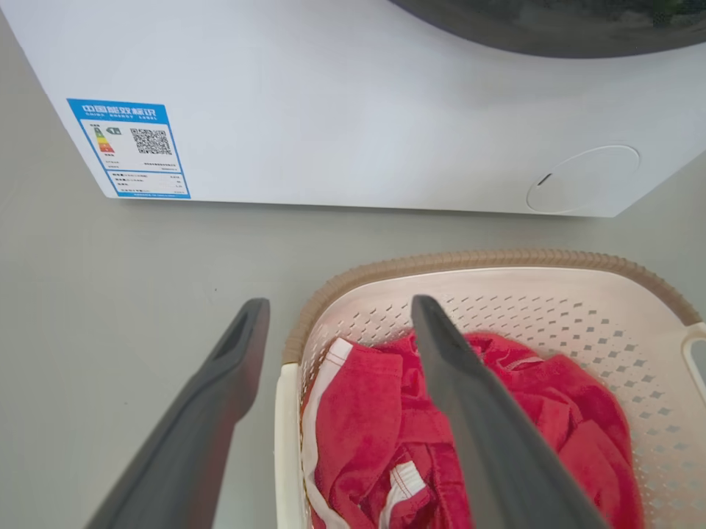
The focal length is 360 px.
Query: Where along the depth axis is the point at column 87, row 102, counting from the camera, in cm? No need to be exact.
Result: 25 centimetres
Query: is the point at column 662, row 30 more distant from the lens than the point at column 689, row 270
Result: no
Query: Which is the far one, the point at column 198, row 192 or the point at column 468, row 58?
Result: the point at column 198, row 192
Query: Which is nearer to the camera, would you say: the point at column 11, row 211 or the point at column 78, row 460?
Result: the point at column 78, row 460
